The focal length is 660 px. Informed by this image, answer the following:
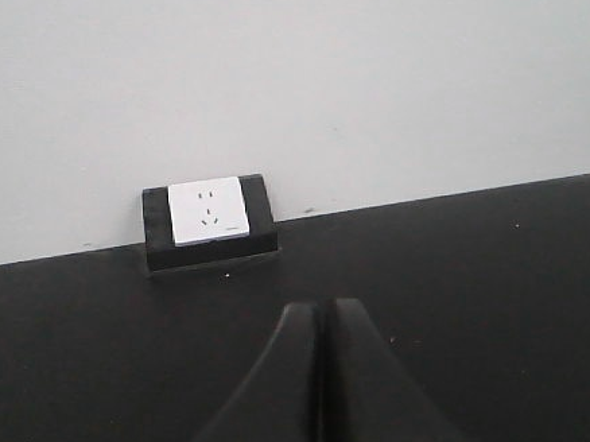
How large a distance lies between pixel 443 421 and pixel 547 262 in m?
0.655

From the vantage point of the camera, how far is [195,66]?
0.761 metres

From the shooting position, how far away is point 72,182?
78.4 centimetres

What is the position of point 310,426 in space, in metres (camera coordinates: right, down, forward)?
(0.002, 0.026, 0.088)

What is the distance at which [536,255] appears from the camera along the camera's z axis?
2.305ft

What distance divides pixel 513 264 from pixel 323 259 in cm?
20.1

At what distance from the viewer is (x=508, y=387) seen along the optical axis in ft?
1.668

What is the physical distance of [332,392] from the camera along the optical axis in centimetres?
10.6

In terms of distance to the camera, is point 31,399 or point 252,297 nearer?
point 31,399

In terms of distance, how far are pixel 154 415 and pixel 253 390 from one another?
45.8cm

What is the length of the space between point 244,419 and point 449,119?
811 mm

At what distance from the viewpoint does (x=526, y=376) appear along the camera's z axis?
519 mm

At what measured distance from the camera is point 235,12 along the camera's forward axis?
0.745 m

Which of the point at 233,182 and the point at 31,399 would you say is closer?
the point at 31,399

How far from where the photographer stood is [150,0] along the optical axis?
2.369 feet

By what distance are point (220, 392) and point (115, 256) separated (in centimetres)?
31.2

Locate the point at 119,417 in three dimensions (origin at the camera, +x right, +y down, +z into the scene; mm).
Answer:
(-132, 147, 520)

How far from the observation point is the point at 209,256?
2.468 feet

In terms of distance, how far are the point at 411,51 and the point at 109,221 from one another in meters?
0.421

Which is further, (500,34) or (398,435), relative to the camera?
(500,34)

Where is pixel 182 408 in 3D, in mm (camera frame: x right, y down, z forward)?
(-85, 142, 521)

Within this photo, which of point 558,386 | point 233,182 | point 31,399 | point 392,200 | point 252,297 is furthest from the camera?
point 392,200

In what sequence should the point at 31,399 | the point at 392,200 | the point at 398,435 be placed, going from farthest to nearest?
the point at 392,200, the point at 31,399, the point at 398,435
